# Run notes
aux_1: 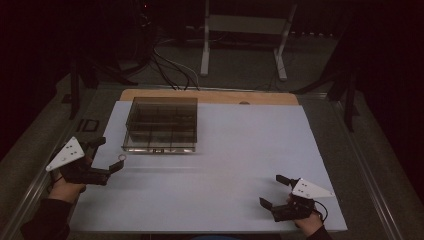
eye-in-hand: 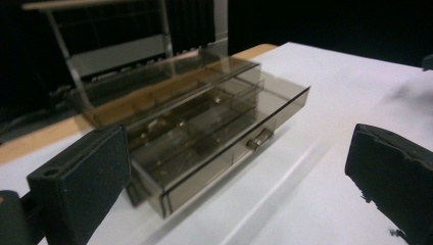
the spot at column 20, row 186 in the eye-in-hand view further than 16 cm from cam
Yes
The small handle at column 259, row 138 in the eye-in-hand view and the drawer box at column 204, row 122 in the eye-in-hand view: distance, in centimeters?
~7.4 cm
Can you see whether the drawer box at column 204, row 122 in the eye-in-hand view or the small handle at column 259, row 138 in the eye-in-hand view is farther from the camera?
The drawer box
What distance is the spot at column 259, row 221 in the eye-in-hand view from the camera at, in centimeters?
~23.8 cm
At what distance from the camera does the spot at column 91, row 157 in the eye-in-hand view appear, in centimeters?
~6.6 cm
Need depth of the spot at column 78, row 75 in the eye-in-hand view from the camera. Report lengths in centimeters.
~153.6 cm
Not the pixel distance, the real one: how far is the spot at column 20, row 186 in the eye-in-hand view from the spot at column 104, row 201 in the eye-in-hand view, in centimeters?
~31.1 cm
